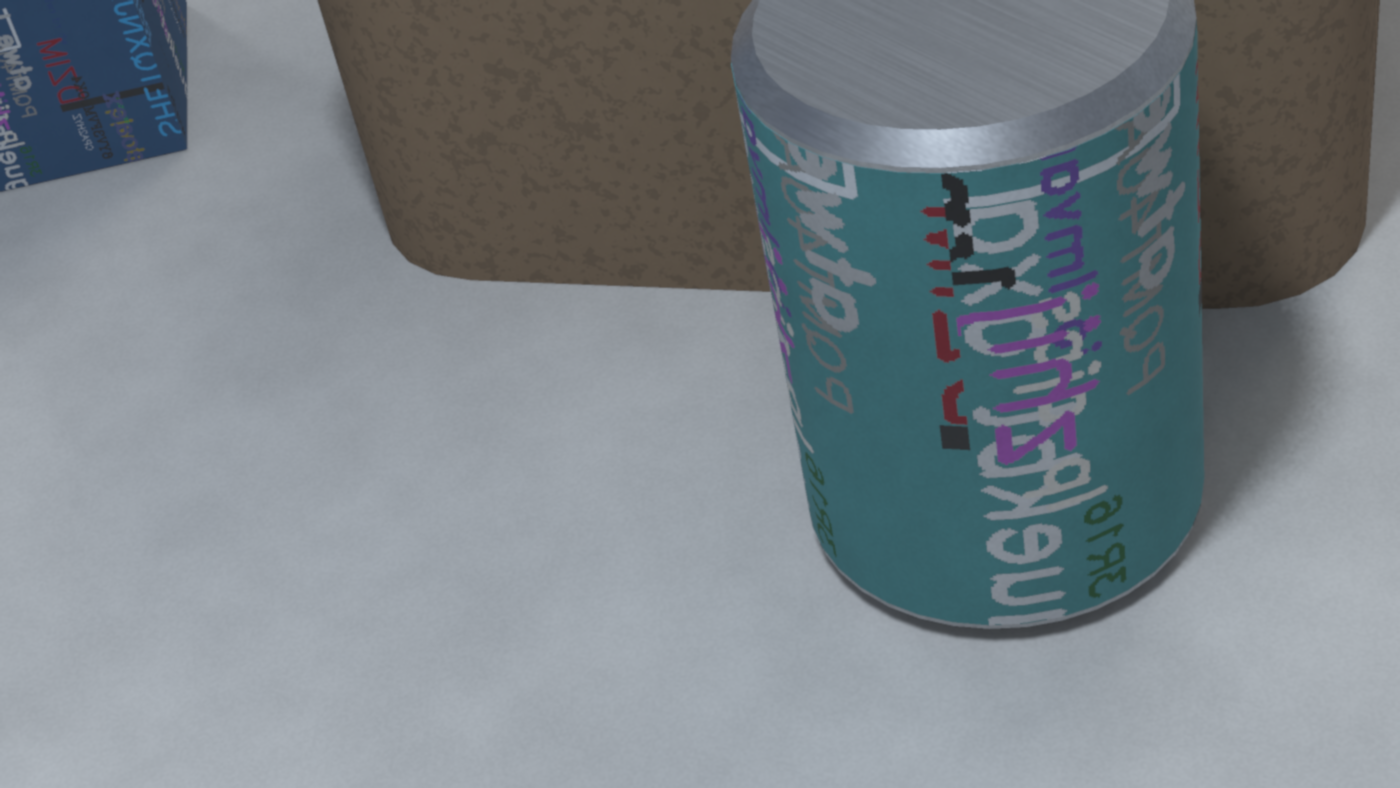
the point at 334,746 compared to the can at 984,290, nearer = the can at 984,290
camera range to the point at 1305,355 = 460 mm
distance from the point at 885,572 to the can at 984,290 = 72 mm
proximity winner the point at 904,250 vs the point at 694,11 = the point at 904,250
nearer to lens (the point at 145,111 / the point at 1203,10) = the point at 1203,10
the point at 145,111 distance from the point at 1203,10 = 265 mm
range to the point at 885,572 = 415 mm
